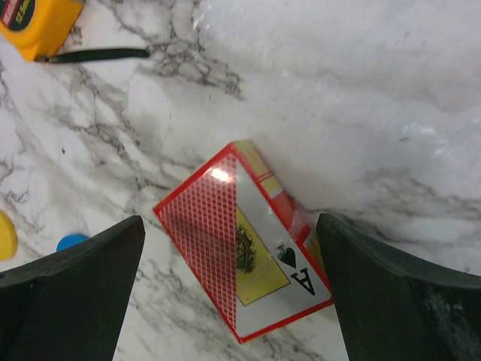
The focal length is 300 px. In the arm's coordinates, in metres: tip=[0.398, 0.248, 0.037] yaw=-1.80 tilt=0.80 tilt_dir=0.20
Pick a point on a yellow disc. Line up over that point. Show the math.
Yellow disc: at (9, 241)
Where the gripper would land: (230, 221)
Gap right in the image: about -0.228 m
Gap up in the image: about -0.048 m
Image right, in the arm's axes = (cos(yaw), sin(yaw)) = (cos(-1.80), sin(-1.80)) = (-0.227, -0.974)
Image up, in the arm's axes = (-sin(yaw), cos(yaw)) = (0.974, -0.227)
Move = gap right * image right + gap up * image up = -0.228 * (-0.227, -0.974) + (-0.048) * (0.974, -0.227) = (0.005, 0.233) m
Target = tip + move = (0.398, 0.248) + (0.005, 0.233) = (0.403, 0.481) m
Distance to move = sqrt(0.005^2 + 0.233^2) = 0.233 m
Lined up before moving (within 0.02 m)? 0.233 >= 0.02, so no
